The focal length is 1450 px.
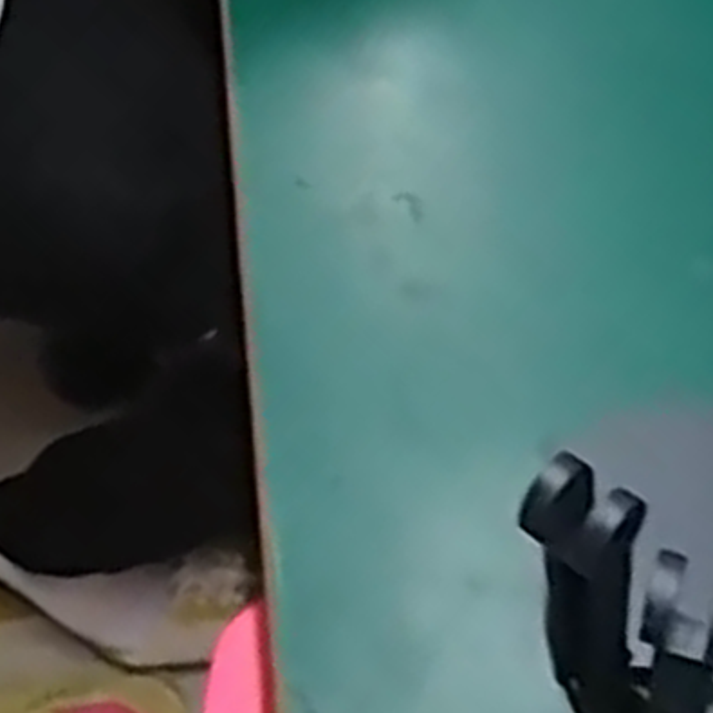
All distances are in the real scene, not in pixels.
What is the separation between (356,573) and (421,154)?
0.606ft

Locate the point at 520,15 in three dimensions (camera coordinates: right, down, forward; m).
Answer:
(0.073, -0.151, 0.629)

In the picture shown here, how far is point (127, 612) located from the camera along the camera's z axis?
120.5 centimetres

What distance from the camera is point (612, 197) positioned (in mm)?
579

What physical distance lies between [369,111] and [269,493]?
0.183m

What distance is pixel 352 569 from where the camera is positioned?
494 mm

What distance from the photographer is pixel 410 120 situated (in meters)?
0.599

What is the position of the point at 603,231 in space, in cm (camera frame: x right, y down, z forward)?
(9.9, -5.0, 57.1)

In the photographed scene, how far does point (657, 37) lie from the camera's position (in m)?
0.617

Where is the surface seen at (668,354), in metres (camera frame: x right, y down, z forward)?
(0.118, -0.001, 0.545)

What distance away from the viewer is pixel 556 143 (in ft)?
1.949

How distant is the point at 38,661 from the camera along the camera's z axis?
1.221 m

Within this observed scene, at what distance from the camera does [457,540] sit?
50.1cm

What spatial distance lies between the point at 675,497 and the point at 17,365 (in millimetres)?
1167

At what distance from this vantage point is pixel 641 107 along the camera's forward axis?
599 mm
